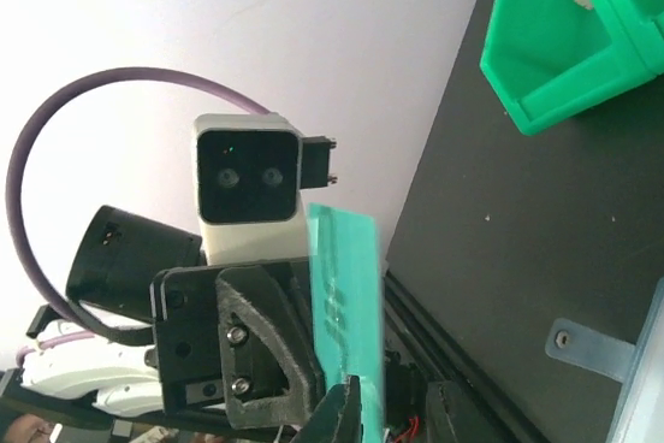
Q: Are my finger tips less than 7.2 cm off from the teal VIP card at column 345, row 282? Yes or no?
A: Yes
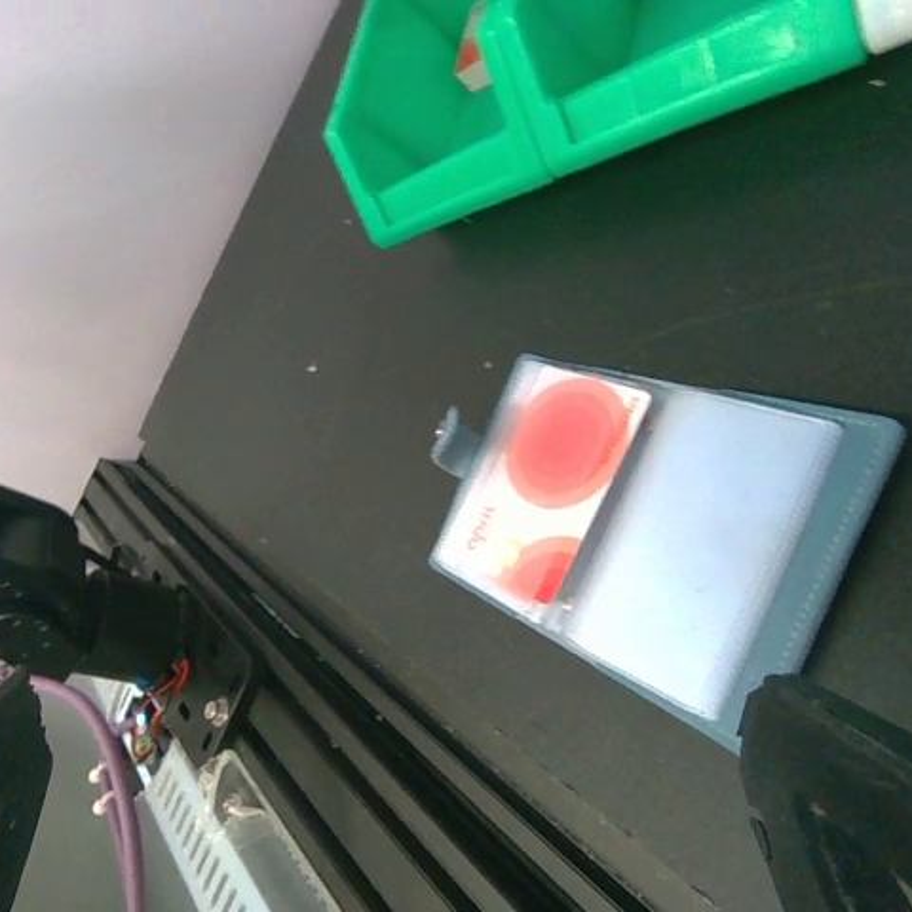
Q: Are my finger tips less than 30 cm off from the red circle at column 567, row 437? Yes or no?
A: Yes
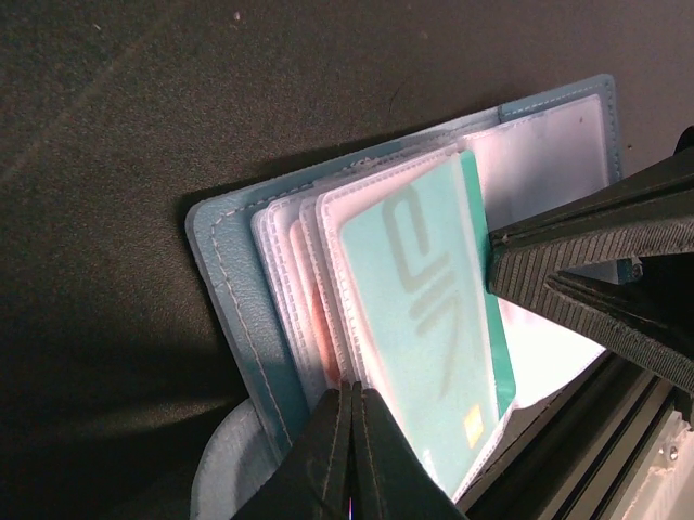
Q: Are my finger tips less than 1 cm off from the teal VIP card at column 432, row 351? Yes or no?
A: No
